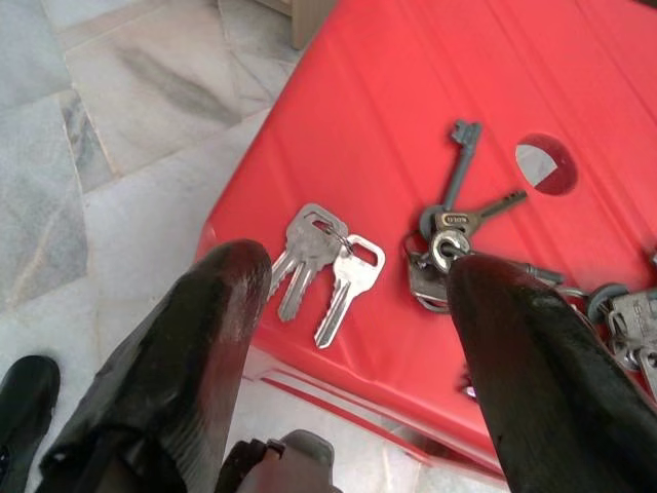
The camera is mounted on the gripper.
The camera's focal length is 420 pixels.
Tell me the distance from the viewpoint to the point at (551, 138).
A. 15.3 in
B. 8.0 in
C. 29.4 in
B.
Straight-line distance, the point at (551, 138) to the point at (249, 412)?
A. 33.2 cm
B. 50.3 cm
B.
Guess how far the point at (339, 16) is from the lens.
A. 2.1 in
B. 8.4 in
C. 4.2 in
B.
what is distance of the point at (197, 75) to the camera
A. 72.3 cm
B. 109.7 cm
A.
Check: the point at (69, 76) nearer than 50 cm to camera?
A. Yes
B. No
B.
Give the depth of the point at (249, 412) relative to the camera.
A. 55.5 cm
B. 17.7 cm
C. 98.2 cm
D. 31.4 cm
A.
